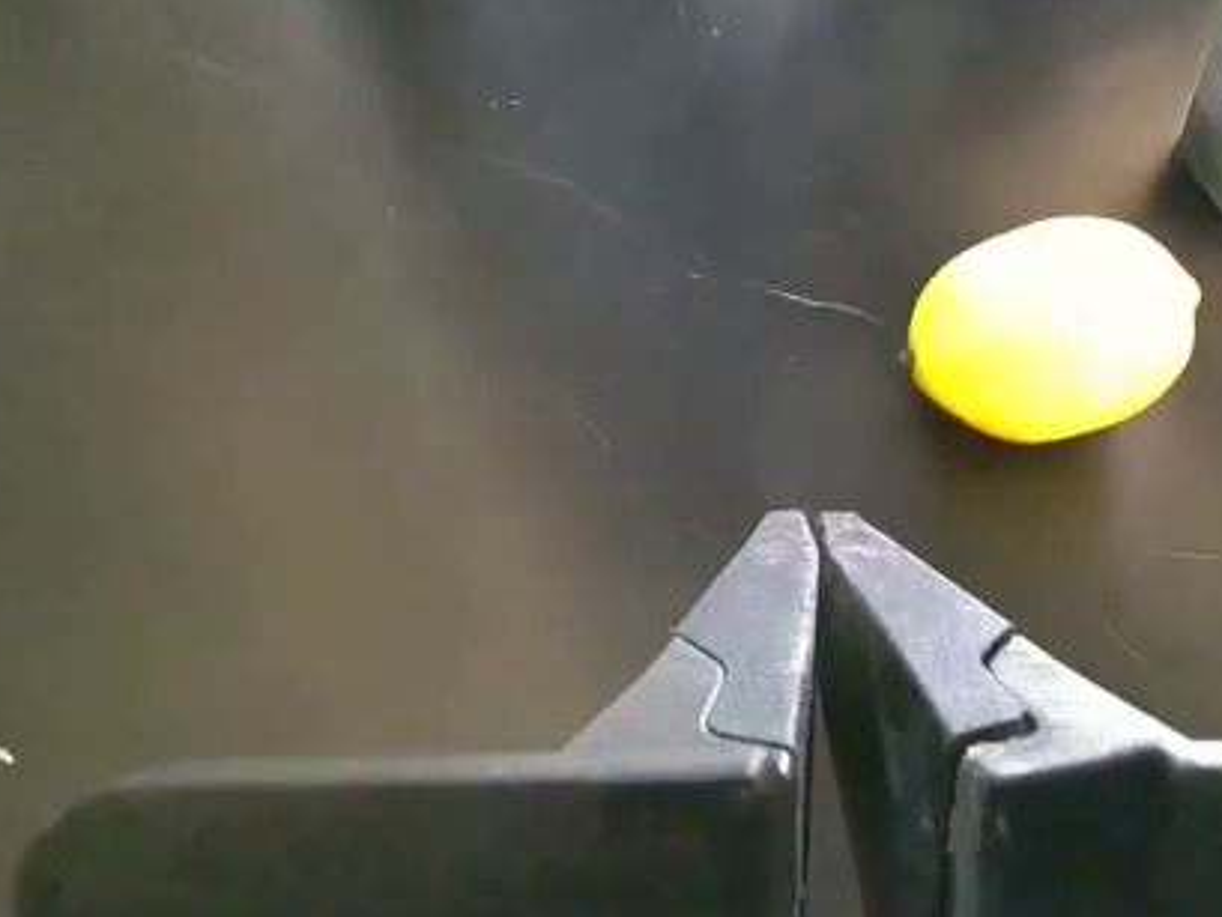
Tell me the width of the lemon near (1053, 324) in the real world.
6.5 centimeters
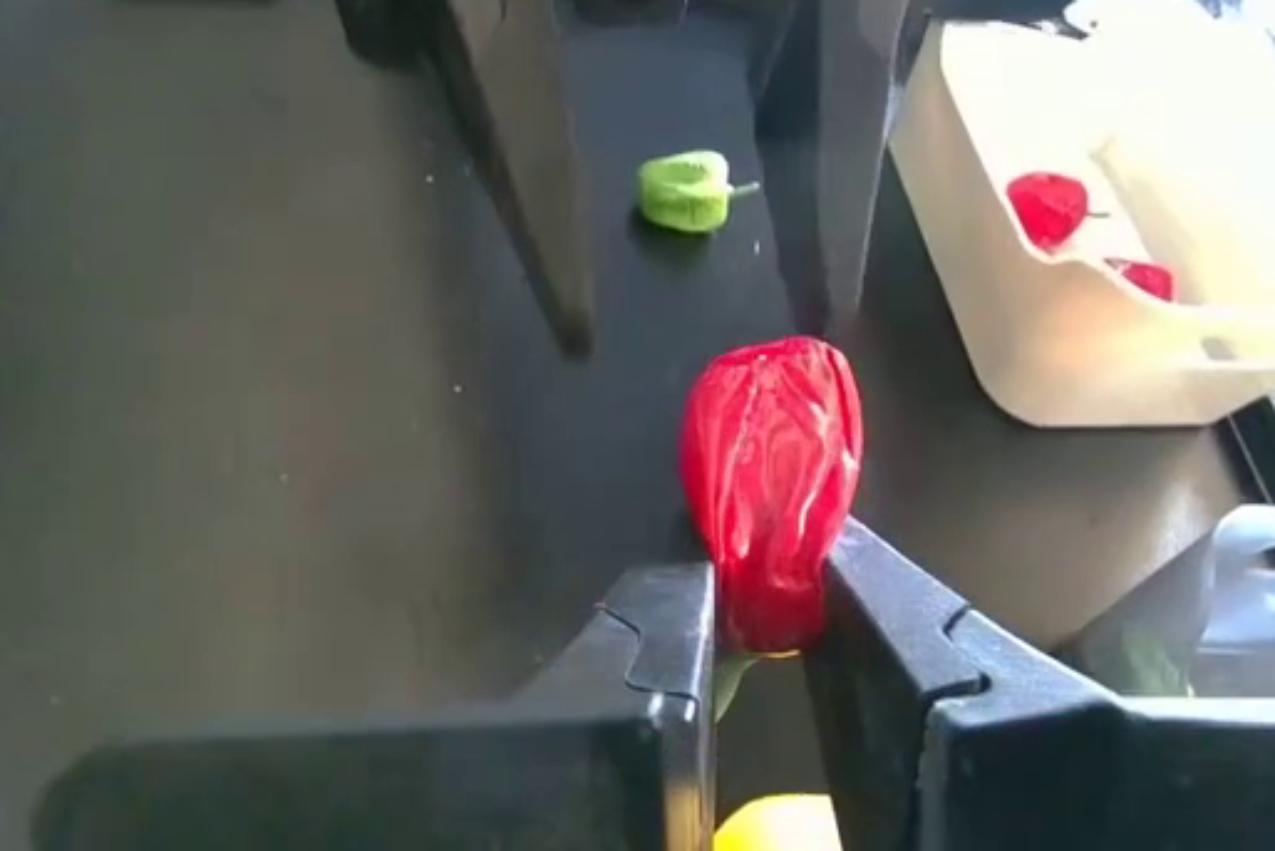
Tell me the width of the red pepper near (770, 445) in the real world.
2.0 centimeters
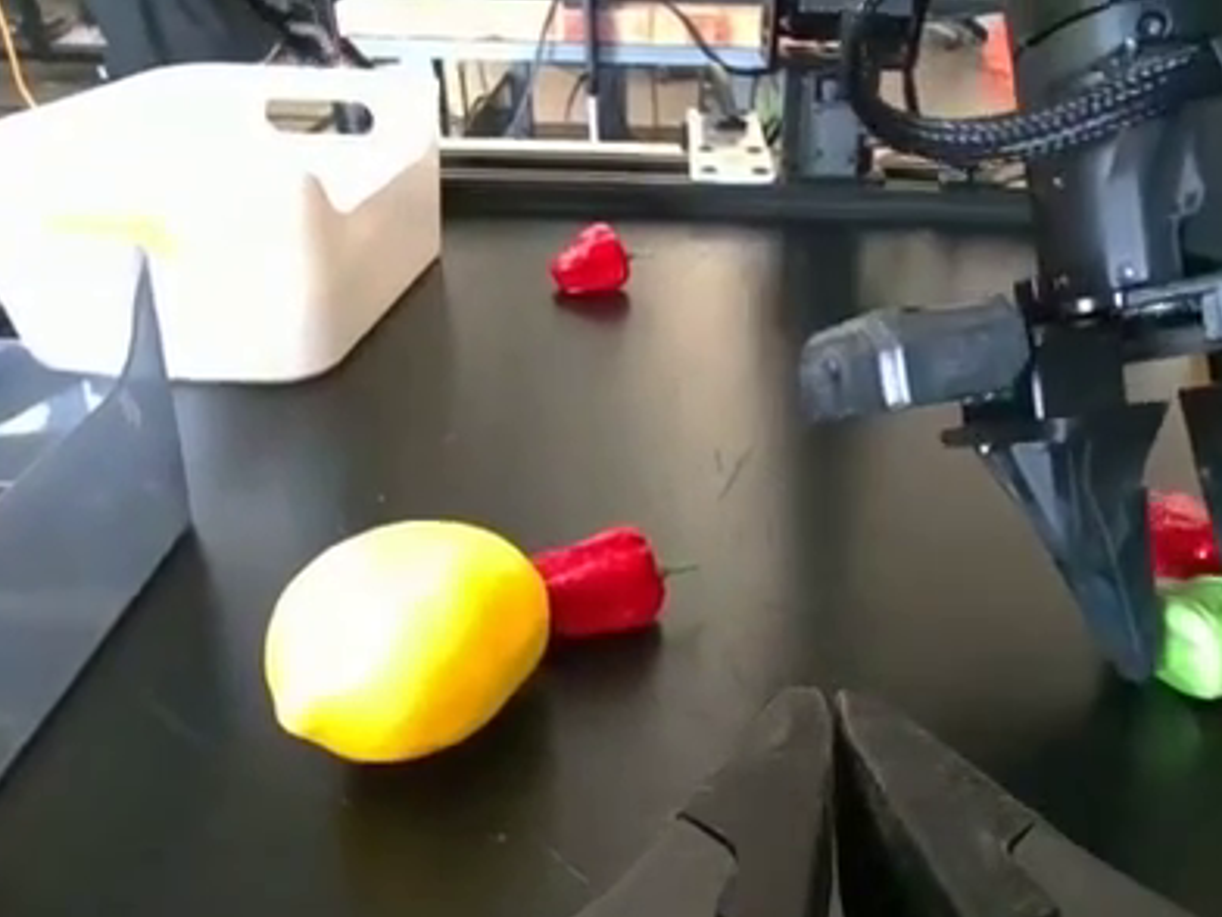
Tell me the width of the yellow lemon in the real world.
6.0 centimeters
